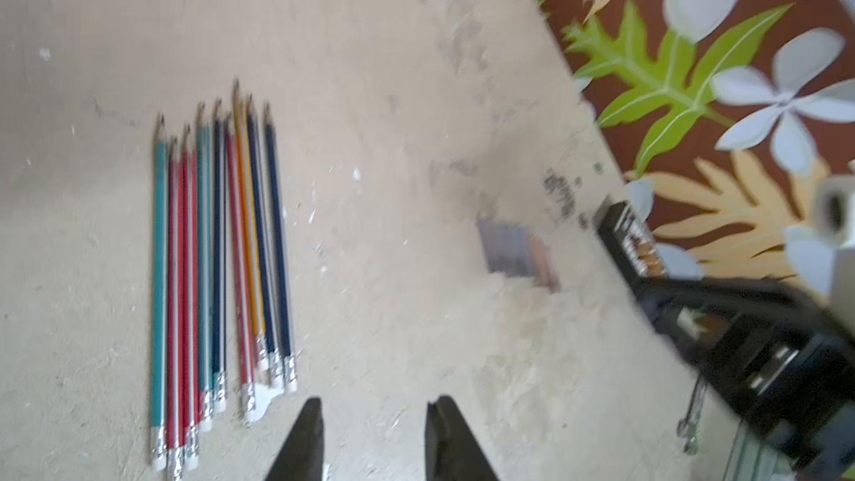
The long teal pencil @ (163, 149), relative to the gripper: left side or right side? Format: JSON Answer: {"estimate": "left"}
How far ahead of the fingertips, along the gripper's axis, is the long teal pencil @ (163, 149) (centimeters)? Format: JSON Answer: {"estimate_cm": 18.3}
